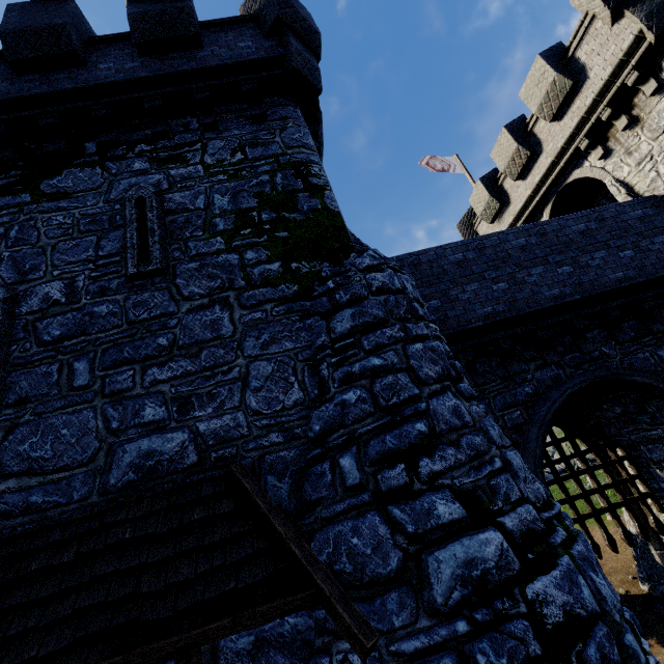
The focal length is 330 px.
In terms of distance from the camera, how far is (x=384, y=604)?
3.13 metres

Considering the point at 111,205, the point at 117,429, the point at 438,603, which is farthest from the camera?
the point at 111,205

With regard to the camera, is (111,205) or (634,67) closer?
(111,205)

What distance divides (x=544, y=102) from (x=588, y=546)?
13.9 metres

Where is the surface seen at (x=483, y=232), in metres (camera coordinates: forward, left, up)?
(17.39, -7.96, 5.19)

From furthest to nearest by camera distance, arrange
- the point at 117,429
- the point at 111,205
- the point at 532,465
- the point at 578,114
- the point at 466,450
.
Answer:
the point at 578,114 > the point at 532,465 > the point at 111,205 > the point at 117,429 > the point at 466,450

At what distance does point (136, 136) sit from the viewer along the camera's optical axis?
22.4 feet

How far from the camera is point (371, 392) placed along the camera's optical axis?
14.1 ft

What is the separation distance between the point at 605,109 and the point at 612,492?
98.2 feet

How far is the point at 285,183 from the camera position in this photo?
6.23m

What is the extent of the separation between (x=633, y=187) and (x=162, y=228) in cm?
1351

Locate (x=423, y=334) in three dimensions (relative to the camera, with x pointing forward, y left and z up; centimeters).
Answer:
(485, -134, -4)

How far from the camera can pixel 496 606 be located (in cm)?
298

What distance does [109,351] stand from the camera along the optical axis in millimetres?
4805

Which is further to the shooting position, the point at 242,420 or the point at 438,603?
the point at 242,420

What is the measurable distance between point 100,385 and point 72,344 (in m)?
0.85

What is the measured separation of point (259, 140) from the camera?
675 centimetres

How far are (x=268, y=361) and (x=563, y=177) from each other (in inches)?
549

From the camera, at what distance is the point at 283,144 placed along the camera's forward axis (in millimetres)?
6691

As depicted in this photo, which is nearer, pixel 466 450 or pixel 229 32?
pixel 466 450

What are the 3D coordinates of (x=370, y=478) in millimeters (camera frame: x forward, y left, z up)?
(3732, -437, -1650)

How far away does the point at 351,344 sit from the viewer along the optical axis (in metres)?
4.68

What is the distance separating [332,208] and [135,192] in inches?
141
